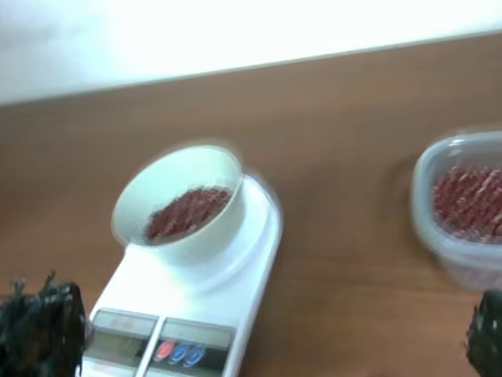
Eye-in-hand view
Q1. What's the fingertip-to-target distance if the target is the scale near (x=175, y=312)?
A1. 27.9cm

